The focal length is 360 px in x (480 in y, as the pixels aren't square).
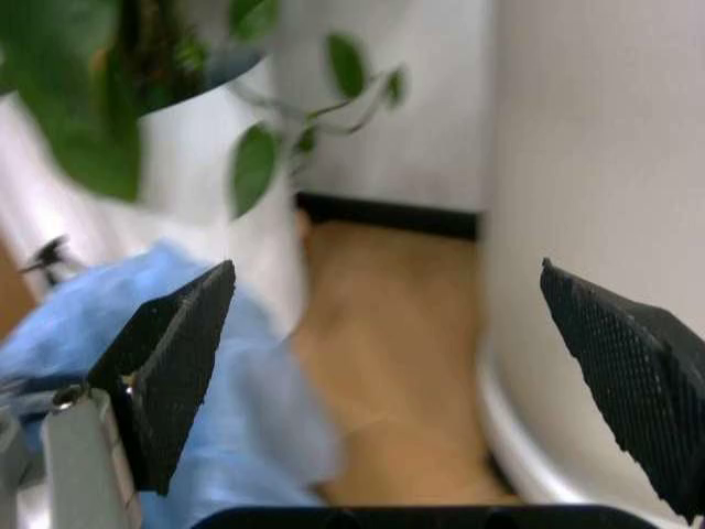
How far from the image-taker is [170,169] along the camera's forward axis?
1.722 feet

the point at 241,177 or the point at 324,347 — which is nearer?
the point at 241,177

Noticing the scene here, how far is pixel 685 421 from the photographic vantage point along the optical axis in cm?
6.7

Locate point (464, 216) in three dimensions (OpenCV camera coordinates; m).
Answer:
(0.282, -0.096, 0.881)

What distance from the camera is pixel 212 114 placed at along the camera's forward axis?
1.749ft

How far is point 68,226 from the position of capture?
2.668 feet

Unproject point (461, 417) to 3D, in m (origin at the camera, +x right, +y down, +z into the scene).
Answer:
(0.185, 0.186, 0.595)

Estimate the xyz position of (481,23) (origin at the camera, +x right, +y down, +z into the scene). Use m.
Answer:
(0.258, -0.358, 0.693)

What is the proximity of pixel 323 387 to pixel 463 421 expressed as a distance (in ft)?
0.839

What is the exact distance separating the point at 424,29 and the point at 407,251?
38.6 cm

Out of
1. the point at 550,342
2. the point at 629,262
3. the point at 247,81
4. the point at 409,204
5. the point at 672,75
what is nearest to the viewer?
the point at 672,75

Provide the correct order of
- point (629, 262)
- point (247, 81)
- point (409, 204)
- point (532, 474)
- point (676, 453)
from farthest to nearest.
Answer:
point (409, 204) > point (247, 81) > point (532, 474) > point (629, 262) > point (676, 453)

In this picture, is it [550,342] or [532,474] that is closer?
[550,342]

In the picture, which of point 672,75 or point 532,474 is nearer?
point 672,75

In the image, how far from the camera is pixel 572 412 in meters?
0.340

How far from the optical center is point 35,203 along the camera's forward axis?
78.7cm

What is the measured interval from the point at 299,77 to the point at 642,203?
866 mm

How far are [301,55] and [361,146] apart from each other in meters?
0.234

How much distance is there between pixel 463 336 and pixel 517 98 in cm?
46.4

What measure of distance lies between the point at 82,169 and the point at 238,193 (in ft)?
0.621

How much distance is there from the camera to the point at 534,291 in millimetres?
330

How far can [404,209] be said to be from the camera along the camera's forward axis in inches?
37.52

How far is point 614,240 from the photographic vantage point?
0.823ft
